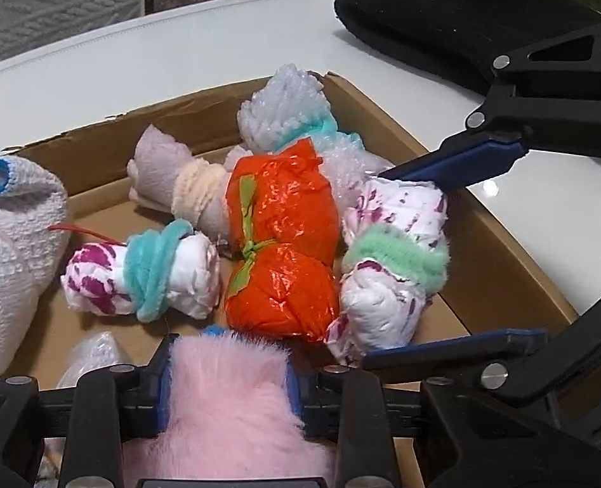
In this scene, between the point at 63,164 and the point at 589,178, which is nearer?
the point at 63,164

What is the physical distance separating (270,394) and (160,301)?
65mm

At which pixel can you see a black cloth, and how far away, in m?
(469, 14), 0.308 m

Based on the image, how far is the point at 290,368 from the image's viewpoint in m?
0.124

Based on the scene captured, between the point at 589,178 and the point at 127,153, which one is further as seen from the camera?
the point at 589,178

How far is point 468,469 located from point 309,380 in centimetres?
5.5

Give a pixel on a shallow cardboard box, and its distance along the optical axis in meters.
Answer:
(513, 254), 0.162 meters

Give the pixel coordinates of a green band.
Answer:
(391, 266)

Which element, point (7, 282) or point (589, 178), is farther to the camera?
point (589, 178)

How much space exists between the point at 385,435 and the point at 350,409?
1.3 cm

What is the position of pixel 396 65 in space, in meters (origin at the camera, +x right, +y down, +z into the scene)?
(0.078, -0.138, 0.347)

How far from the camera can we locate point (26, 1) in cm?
77.5

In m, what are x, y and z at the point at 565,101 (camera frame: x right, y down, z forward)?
(0.086, -0.044, 0.129)

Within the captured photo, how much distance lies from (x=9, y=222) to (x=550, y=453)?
7.19 inches

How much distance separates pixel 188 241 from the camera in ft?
0.543

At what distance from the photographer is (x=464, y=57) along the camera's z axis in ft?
1.007

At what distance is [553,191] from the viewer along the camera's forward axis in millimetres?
274

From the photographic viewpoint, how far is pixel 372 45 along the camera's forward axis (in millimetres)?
348

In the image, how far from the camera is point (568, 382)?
0.326 feet

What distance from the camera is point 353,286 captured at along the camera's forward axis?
0.141 meters
